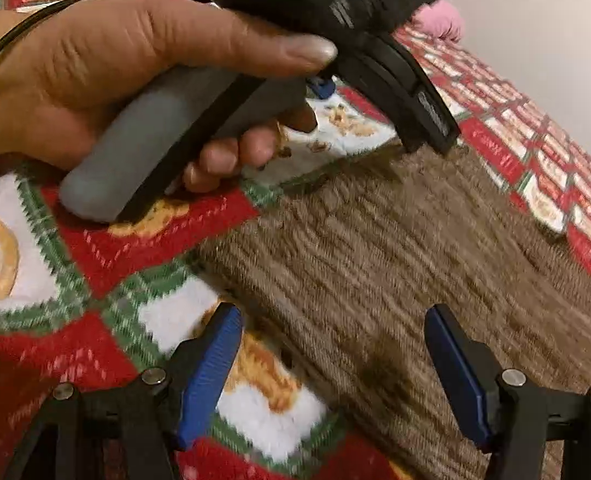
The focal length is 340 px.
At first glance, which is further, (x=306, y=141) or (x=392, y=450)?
(x=306, y=141)

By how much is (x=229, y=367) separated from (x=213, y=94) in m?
0.098

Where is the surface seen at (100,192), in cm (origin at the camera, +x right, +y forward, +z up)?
(-7.6, 11.3, 1.7)

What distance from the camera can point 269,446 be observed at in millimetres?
94

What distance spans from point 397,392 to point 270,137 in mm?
121

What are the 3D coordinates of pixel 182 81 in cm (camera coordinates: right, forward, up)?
(-4.4, 11.1, 5.8)

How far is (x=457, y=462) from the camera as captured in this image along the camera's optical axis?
10.0 cm

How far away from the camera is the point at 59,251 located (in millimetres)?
108

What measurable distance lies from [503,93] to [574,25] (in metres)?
1.251

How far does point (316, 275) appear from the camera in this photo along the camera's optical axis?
5.48 inches

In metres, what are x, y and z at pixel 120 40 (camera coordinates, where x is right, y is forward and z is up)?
(-0.063, 0.089, 0.066)

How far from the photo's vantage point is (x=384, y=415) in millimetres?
108

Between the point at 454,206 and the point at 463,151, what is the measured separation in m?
0.082

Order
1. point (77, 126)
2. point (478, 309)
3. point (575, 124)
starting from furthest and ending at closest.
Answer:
1. point (575, 124)
2. point (478, 309)
3. point (77, 126)

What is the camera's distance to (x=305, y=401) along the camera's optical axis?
0.354ft

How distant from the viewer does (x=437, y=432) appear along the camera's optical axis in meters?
0.107

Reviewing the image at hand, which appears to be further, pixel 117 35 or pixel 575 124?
pixel 575 124

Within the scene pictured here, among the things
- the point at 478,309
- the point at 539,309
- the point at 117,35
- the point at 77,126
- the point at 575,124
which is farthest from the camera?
the point at 575,124

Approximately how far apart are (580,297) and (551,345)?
103 mm

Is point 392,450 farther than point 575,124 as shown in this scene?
No

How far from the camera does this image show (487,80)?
0.698 meters

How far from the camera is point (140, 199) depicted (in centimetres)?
12.7

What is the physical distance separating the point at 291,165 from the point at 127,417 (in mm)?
154
